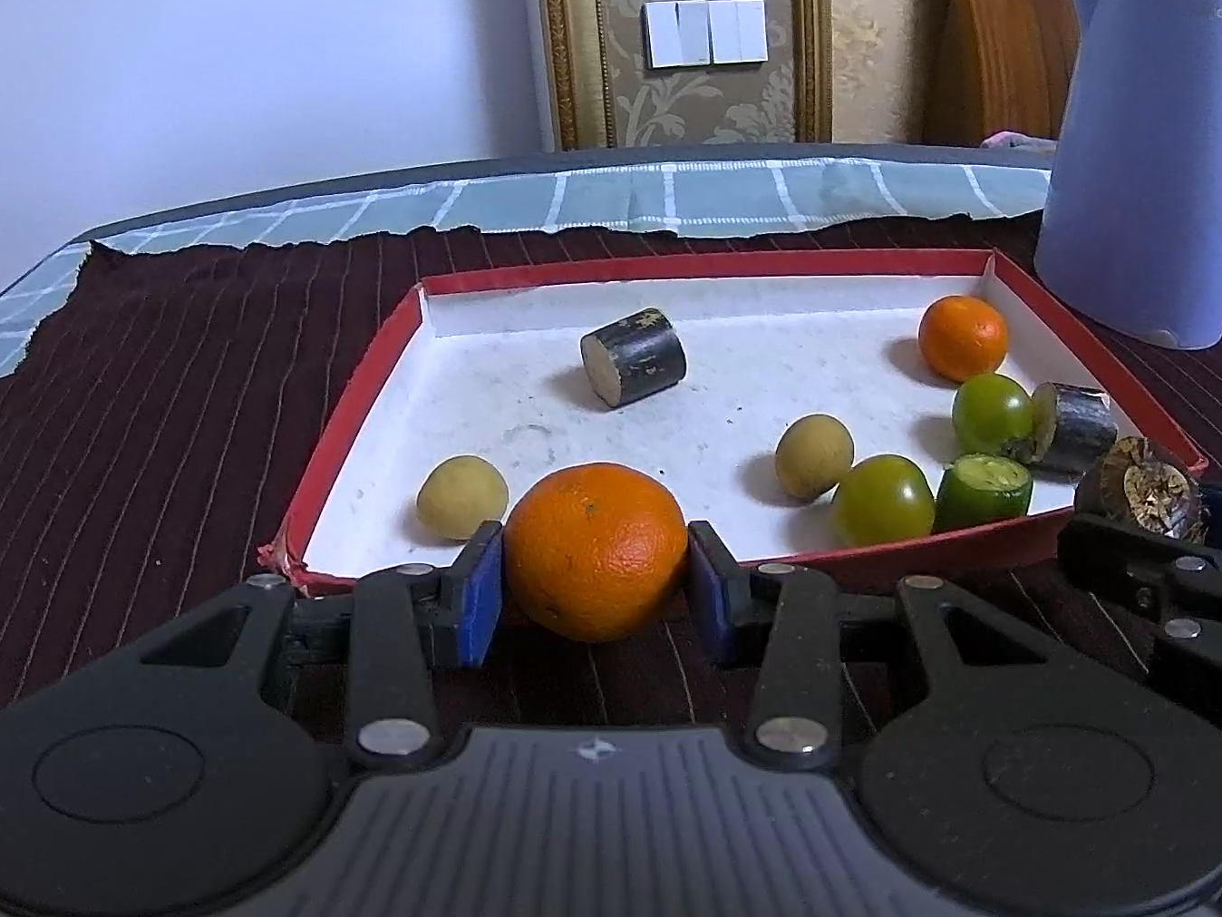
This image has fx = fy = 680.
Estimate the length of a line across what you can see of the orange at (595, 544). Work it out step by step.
Physical span ~ 3.9 cm
Edges: (595, 463), (595, 641)
Span in pixels = 641 - 463 = 178 px
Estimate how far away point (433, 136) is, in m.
0.893
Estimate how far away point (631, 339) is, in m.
0.276
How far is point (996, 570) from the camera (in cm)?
19.2
